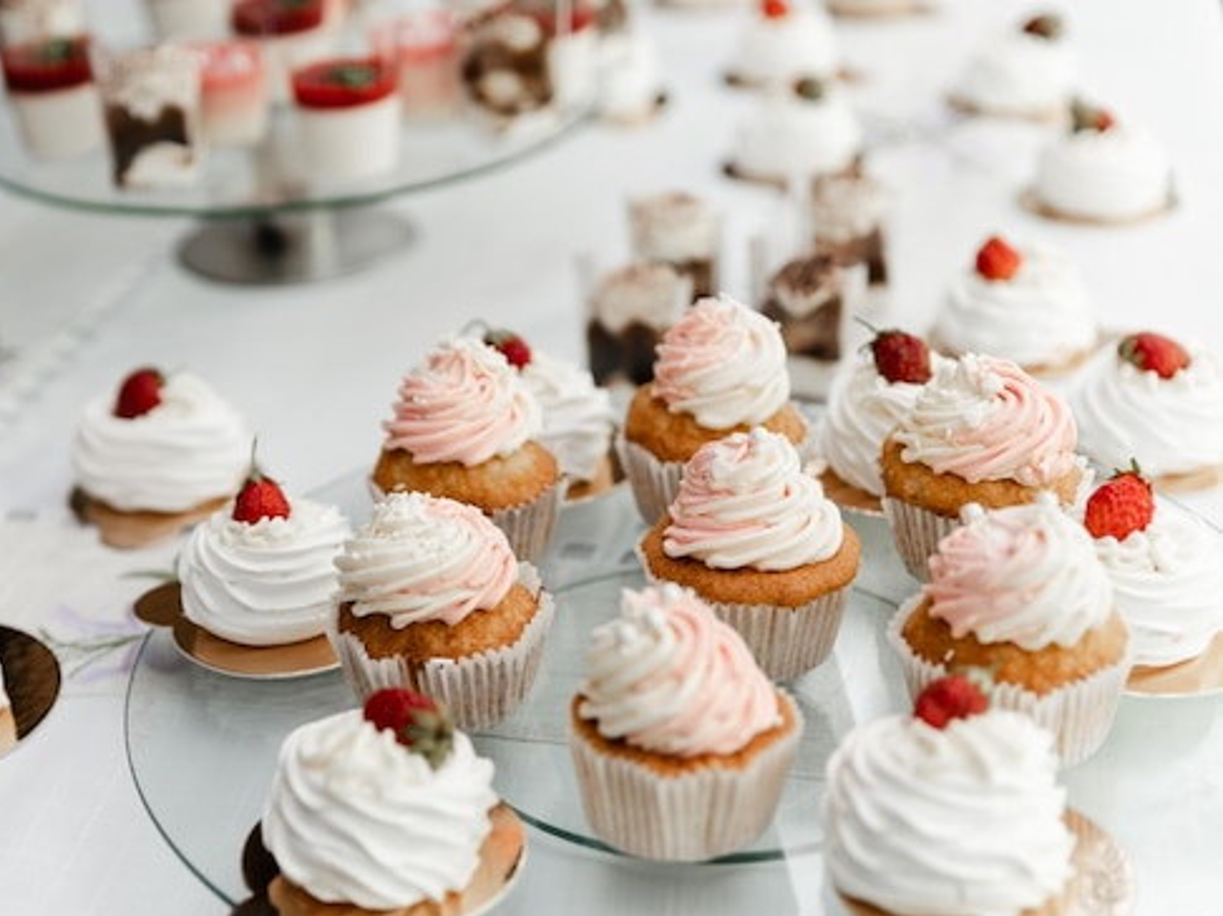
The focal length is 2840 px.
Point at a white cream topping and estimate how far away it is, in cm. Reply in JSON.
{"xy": [947, 819], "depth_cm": 77.9}
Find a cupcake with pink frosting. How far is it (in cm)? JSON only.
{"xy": [678, 733], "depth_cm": 81.7}
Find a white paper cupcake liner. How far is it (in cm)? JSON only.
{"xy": [1043, 708], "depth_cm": 84.1}
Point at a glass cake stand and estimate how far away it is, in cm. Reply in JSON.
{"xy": [265, 189], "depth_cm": 124.6}
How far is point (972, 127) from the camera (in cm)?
145.1
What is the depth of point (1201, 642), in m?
0.90
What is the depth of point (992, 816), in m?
0.78
